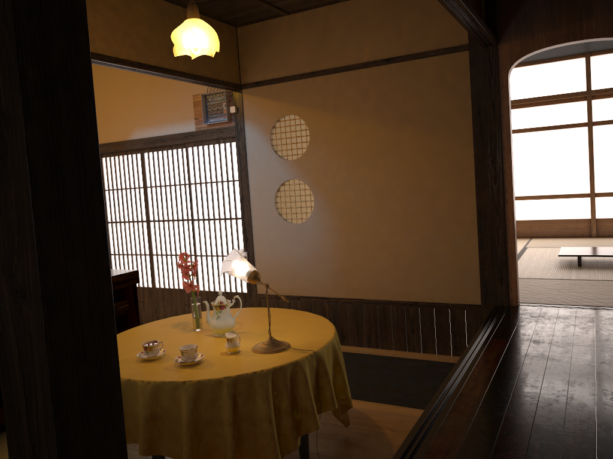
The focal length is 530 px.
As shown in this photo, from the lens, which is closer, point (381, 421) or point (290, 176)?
point (381, 421)

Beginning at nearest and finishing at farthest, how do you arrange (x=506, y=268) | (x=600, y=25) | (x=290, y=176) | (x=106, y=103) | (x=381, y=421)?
(x=381, y=421) → (x=600, y=25) → (x=506, y=268) → (x=290, y=176) → (x=106, y=103)

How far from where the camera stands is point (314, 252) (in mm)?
4905

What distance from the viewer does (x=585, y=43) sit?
22.4 feet

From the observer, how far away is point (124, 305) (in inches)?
144

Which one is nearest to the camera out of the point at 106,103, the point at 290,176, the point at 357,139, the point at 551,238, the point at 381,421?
the point at 381,421

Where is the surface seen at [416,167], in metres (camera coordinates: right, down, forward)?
(0.91, -0.39, 4.38)

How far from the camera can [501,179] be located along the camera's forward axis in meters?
4.07

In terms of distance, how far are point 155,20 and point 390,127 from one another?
6.78ft

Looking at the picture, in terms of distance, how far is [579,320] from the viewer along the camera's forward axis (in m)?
3.64

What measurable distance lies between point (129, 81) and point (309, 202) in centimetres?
247

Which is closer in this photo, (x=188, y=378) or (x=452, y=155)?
(x=188, y=378)

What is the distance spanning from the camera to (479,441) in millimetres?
2108

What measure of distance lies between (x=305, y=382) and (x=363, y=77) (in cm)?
288

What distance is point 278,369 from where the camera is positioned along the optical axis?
239 cm

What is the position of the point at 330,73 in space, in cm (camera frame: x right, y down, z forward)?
(21, -124, 466)

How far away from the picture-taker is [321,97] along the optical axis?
4733 mm

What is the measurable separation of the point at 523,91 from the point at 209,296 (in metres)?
9.14

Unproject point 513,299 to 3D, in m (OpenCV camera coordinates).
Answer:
(1.60, 0.66, 4.11)

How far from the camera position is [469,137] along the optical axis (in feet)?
13.7

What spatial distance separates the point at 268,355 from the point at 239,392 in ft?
0.92

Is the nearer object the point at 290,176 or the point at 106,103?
the point at 290,176

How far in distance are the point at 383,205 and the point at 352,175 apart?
1.28 ft
